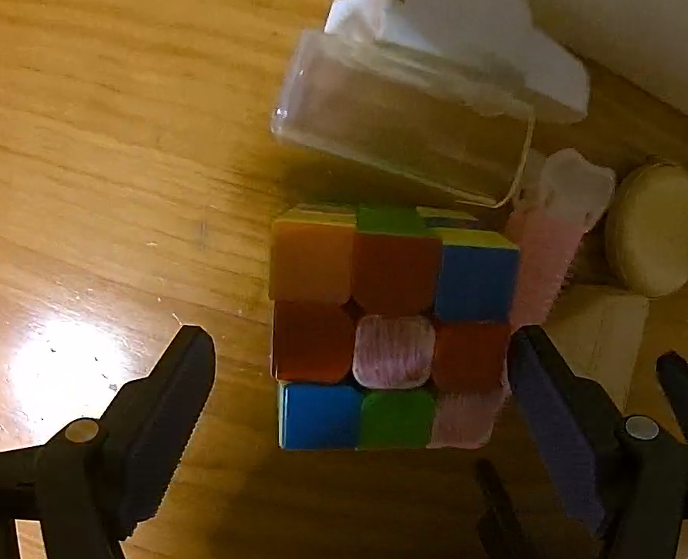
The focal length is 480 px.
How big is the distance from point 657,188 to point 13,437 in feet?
0.92

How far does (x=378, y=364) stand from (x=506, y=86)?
7.9cm

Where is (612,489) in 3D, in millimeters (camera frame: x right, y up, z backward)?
(45, -38, -66)

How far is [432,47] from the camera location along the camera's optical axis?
0.10 meters

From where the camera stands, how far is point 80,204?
0.14 meters

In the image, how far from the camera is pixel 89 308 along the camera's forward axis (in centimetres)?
15.2

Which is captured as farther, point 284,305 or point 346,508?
point 346,508

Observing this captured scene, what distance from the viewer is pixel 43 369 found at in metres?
0.16

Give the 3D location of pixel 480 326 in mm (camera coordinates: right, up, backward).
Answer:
(30, -11, -104)

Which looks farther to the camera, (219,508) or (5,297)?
(219,508)

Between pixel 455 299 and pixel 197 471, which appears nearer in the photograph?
pixel 455 299

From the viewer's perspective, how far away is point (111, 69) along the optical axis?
13.4 cm

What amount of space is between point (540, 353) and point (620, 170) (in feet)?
0.34

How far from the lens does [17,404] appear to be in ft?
0.52

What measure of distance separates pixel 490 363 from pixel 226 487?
12.3 centimetres

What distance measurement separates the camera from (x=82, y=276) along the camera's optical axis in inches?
5.88

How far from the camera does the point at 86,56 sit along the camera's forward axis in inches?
5.19
